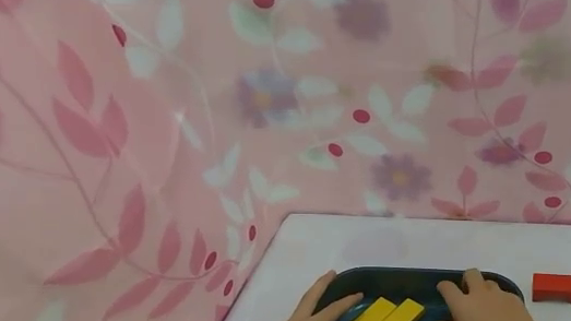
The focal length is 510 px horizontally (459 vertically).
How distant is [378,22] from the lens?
60.1cm

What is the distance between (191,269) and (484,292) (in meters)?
0.315

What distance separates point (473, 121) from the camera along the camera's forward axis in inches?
24.84

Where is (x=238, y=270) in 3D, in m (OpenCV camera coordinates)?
(-0.058, 0.162, 0.720)

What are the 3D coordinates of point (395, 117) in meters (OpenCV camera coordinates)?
(0.144, -0.065, 0.685)

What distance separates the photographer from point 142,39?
23.49 inches

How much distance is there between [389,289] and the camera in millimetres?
641

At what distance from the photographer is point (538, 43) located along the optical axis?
536 mm

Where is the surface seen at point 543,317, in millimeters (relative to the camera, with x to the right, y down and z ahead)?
(307, 216, 563)

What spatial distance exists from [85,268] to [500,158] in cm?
48.5

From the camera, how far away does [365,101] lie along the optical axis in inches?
27.21

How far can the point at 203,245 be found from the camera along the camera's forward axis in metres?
0.612

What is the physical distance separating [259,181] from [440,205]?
26.9 cm

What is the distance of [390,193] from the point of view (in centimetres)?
77.3

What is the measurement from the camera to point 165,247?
541 millimetres
